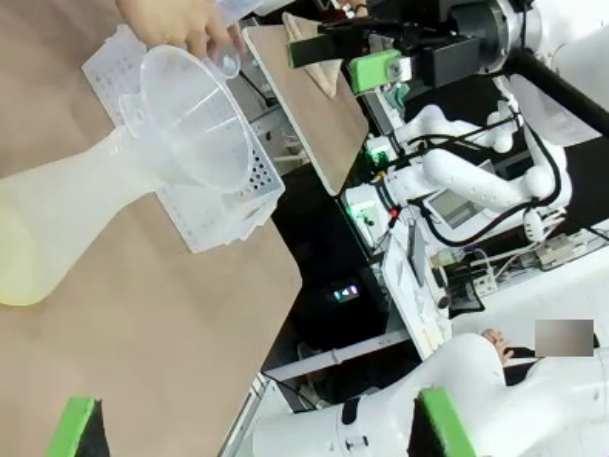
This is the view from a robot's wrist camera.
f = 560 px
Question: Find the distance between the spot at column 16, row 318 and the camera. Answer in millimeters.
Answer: 397 mm

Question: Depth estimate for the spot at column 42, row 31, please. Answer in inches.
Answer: 22.3 in

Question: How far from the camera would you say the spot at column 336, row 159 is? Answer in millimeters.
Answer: 1923 mm

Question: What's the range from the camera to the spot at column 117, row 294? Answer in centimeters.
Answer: 52.0 cm

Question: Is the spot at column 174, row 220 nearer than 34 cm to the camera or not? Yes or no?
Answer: no

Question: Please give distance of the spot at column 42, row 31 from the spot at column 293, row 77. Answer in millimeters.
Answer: 1363 mm

